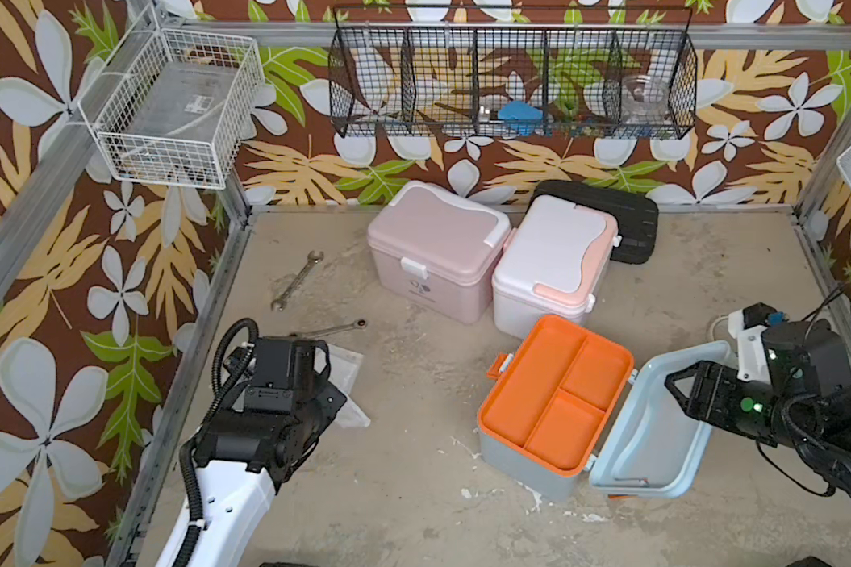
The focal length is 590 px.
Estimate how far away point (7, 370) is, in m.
0.662
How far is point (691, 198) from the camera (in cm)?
125.7
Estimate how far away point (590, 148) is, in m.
1.165
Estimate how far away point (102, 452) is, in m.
0.833
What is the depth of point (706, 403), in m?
0.635
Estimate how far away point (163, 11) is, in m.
0.929
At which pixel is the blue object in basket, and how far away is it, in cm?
(523, 118), 96.0 cm
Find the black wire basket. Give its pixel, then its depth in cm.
(631, 70), 98.9 cm
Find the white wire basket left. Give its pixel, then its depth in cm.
(177, 109), 87.1 cm
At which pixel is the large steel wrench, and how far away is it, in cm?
(277, 304), 108.5 cm
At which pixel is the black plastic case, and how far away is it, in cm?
(636, 215), 115.2 cm
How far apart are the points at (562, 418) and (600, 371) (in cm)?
9.3
